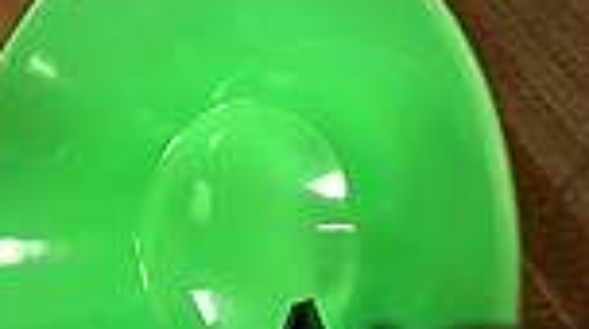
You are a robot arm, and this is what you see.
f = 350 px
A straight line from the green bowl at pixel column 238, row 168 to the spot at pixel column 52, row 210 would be 10cm long.
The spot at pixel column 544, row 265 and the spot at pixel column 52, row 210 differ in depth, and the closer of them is the spot at pixel column 544, row 265.
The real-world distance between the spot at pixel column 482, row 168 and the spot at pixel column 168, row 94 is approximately 16cm.
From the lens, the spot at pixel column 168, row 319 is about 19cm away.
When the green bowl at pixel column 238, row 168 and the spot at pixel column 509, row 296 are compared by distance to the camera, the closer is the spot at pixel column 509, row 296.
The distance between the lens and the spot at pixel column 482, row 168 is 7cm.
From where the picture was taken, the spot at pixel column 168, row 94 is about 19cm away.
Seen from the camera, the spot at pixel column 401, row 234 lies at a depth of 11cm.
